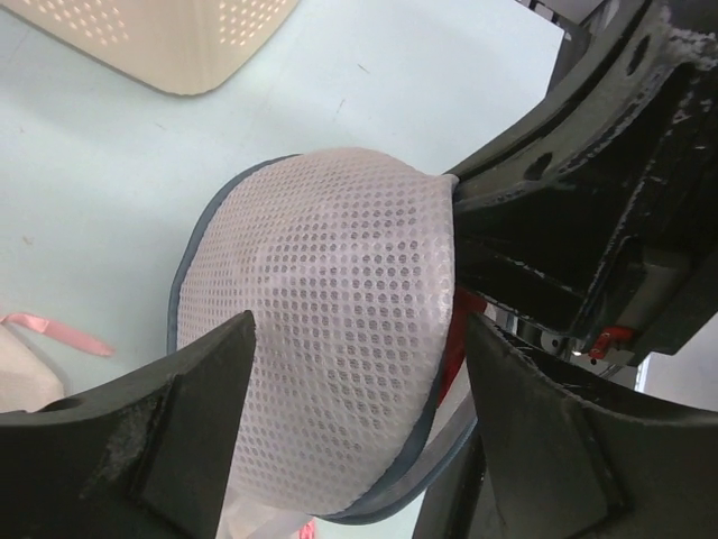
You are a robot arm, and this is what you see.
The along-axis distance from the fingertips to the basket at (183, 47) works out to 8 in.
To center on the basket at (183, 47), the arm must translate left.
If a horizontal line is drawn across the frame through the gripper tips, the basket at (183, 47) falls above it.
